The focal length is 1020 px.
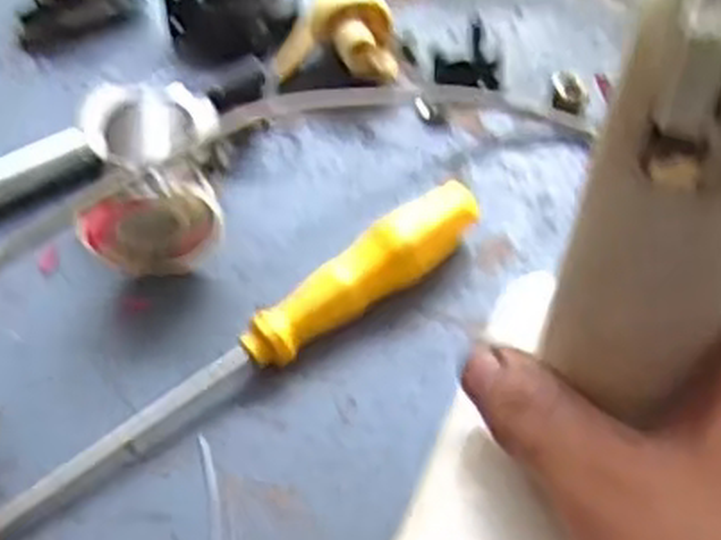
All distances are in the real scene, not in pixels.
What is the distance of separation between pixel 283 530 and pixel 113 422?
0.07m

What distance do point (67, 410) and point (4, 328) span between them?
0.05 m

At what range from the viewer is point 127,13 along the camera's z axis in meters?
0.49

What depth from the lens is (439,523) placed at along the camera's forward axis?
29.3cm

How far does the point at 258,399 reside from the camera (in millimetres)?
367

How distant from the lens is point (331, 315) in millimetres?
373

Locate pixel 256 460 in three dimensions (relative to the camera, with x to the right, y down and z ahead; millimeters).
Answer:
(-36, 66, 353)

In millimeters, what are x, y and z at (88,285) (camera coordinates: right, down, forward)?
(-108, 6, 402)

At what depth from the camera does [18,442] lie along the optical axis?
35.9 centimetres

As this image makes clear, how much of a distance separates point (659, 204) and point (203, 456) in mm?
185

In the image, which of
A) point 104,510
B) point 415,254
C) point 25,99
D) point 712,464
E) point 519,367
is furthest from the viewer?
point 25,99

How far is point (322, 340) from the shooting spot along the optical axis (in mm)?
379

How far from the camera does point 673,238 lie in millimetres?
243

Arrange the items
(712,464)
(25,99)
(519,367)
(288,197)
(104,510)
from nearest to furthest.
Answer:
(712,464) → (519,367) → (104,510) → (288,197) → (25,99)

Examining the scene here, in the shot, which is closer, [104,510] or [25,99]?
[104,510]

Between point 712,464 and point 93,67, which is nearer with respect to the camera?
point 712,464

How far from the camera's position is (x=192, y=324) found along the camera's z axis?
1.279 ft

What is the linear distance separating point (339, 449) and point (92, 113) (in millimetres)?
166

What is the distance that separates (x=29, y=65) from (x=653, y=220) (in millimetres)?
338

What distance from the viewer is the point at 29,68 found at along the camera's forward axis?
478 millimetres

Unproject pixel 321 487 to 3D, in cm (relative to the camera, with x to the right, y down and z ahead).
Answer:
(-1.4, 7.5, 35.0)

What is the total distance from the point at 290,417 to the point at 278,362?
0.02 metres

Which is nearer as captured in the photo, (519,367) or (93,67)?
(519,367)
